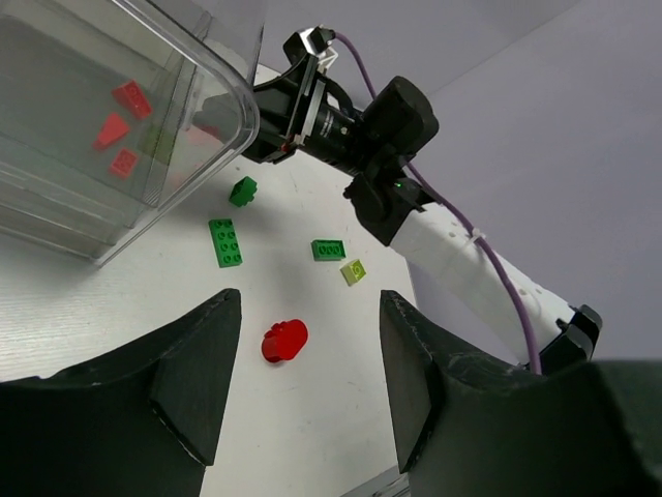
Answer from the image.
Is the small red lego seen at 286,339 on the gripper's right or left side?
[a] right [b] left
b
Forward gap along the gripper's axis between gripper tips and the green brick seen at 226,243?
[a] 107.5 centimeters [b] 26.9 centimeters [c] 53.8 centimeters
b
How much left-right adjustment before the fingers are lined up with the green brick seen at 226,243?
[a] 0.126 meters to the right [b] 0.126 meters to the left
b
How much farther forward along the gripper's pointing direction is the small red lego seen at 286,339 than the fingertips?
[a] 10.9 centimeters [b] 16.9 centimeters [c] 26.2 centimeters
b
